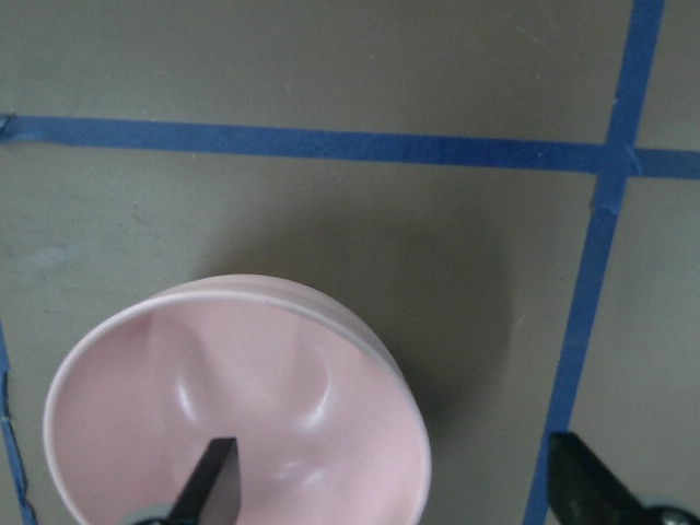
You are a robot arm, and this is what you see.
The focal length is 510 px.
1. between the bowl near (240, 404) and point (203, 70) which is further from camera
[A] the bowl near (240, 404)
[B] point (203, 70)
[A] the bowl near (240, 404)
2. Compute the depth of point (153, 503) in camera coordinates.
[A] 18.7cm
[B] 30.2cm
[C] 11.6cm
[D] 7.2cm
[A] 18.7cm
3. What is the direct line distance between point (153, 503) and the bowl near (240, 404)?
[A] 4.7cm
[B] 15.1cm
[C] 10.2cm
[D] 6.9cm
[A] 4.7cm
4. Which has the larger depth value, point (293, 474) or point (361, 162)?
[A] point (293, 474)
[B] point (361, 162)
[A] point (293, 474)
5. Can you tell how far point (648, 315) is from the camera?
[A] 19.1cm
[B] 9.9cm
[A] 19.1cm
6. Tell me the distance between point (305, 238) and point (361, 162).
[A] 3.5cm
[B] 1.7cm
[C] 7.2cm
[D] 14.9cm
[A] 3.5cm
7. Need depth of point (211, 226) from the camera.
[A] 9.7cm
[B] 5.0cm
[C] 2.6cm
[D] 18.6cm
[D] 18.6cm
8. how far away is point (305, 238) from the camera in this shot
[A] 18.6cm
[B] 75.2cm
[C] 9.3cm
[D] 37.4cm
[A] 18.6cm
